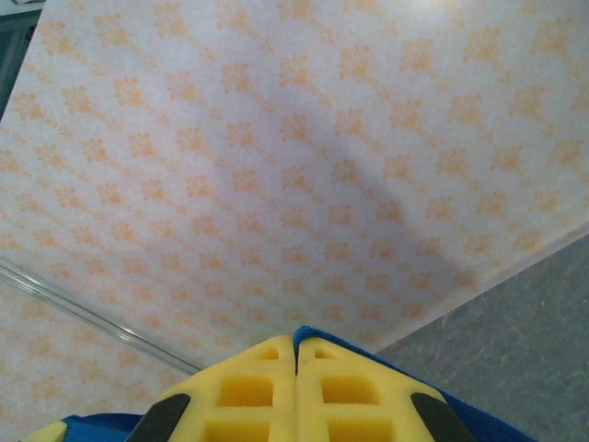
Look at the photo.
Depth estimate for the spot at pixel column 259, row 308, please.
34.4 inches.
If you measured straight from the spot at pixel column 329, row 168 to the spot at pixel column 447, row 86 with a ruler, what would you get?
9.2 inches.
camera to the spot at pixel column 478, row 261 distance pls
29.3 inches.
